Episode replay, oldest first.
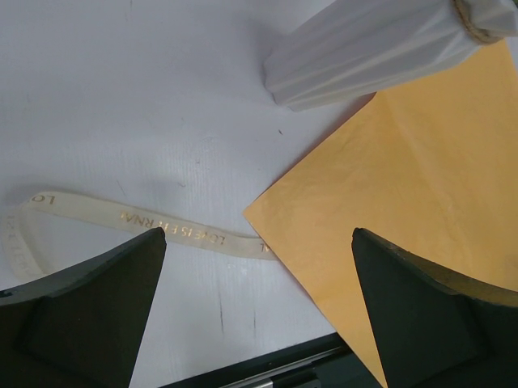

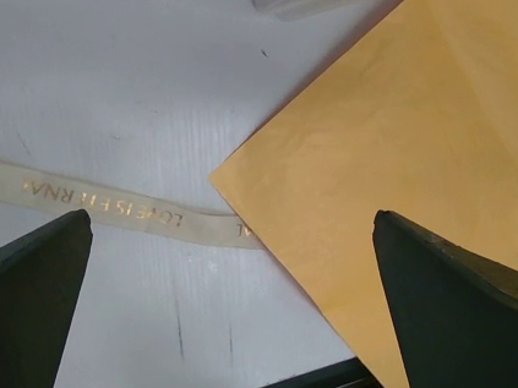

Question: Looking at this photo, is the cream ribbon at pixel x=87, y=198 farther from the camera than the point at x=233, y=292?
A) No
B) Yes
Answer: A)

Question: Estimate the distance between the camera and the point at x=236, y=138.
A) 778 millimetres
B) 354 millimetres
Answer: B)

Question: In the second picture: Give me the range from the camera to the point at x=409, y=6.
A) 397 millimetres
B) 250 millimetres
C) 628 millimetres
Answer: A)

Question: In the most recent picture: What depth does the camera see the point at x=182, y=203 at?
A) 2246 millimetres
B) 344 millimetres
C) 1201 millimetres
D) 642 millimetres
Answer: B)

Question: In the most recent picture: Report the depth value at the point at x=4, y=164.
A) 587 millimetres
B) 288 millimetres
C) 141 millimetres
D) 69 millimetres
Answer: B)

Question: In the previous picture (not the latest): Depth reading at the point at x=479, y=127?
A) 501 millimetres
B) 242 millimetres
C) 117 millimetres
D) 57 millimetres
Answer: A)

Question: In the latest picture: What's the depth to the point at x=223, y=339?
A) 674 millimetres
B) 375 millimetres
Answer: B)

